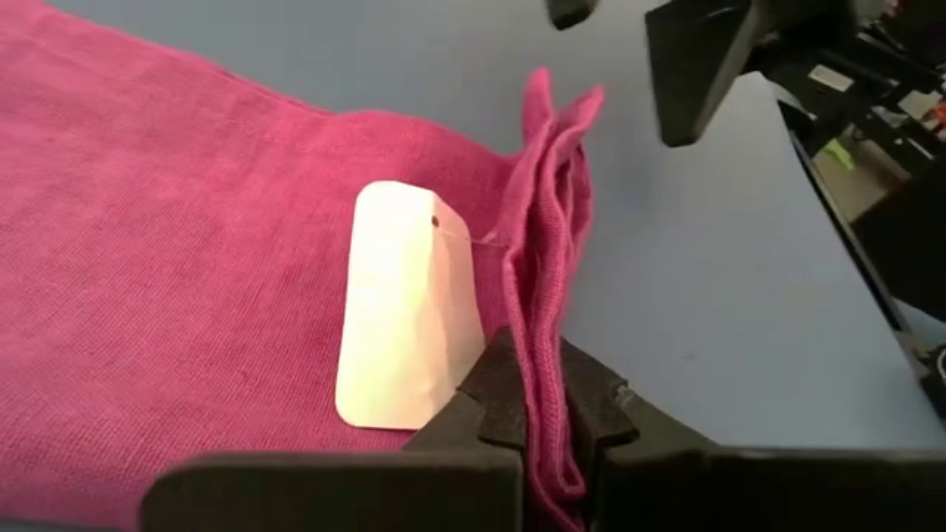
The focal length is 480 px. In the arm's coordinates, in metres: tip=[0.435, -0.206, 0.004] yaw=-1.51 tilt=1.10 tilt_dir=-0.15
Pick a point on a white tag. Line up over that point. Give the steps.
White tag: at (407, 311)
Where the gripper would land: (503, 374)
Gap right in the picture ≈ -0.025 m
Gap up in the picture ≈ 0.012 m
Picture right, in the arm's axes = (cos(yaw), sin(yaw)) = (cos(-1.51), sin(-1.51)) = (0.061, -0.998)
Picture up, in the arm's axes = (-sin(yaw), cos(yaw)) = (0.998, 0.061)
Move = gap right × picture right + gap up × picture up = -0.025 × (0.061, -0.998) + 0.012 × (0.998, 0.061) = (0.010, 0.026) m
Goal = tip + move = (0.435, -0.206) + (0.010, 0.026) = (0.445, -0.180) m
Distance to move = √(0.010² + 0.026²) = 0.028 m
Lined up to begin with (within 0.02 m)? 0.028 ≥ 0.02, so no
